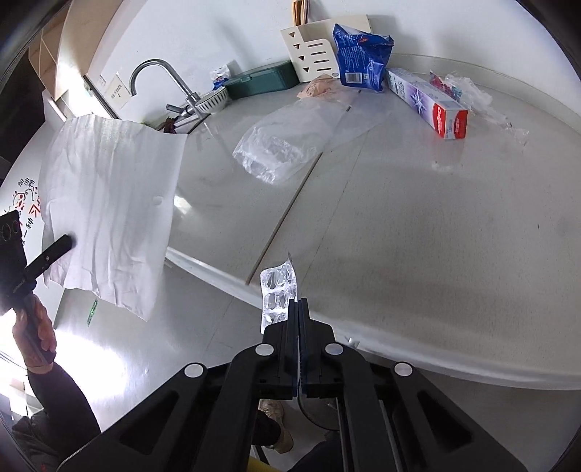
Question: Say the depth of the spot at pixel 398,230.
A) 0.116m B) 0.186m C) 0.073m D) 0.046m
Answer: B) 0.186m

Question: Is the spot at pixel 252,75 at less than 1m from the camera?
A) Yes B) No
Answer: A) Yes

Question: Camera-to-empty pill pack at 278,294 range?
A) 0.169m B) 0.363m
Answer: A) 0.169m

Question: I want to know how far the spot at pixel 330,346 is from the camera.
A) 0.080m B) 0.038m
Answer: A) 0.080m

Question: Work out how far the counter at 418,236 is from the camera's viewpoint.
A) 0.087m B) 0.043m C) 0.021m D) 0.176m
Answer: D) 0.176m

Question: Give an estimate of the distance between the counter at 418,236 and the spot at pixel 403,369.
A) 0.452m B) 0.255m C) 0.144m D) 0.801m
Answer: C) 0.144m

